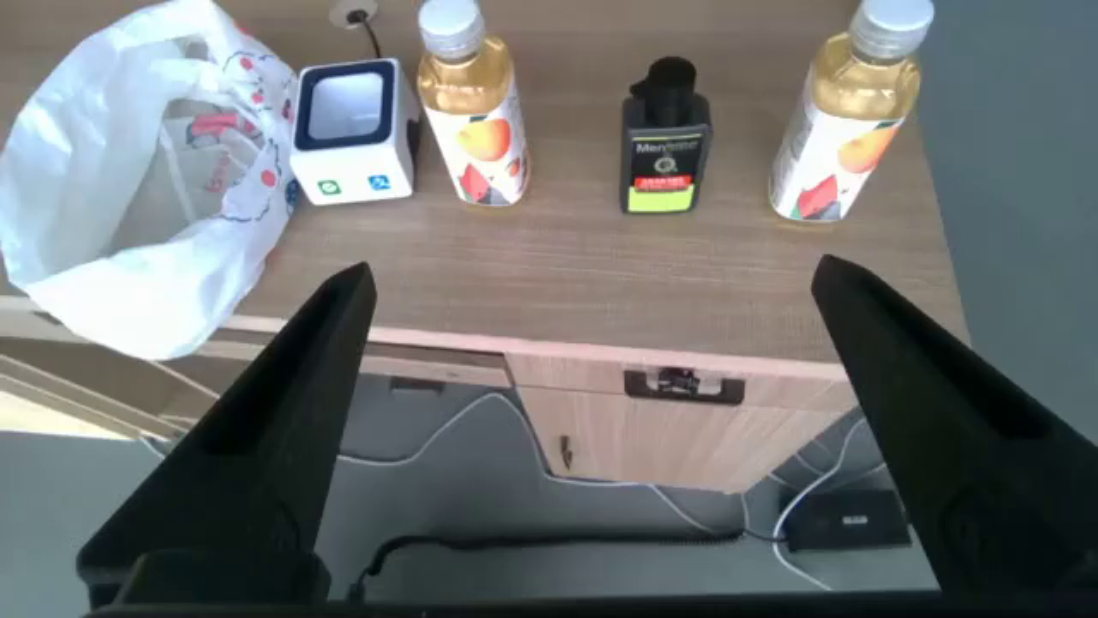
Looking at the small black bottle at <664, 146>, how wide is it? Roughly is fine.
0.06 meters
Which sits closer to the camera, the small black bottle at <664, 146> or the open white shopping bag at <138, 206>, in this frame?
the small black bottle
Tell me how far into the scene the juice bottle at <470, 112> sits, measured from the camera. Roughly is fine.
0.38 meters
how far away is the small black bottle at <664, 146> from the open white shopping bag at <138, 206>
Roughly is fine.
0.49 meters
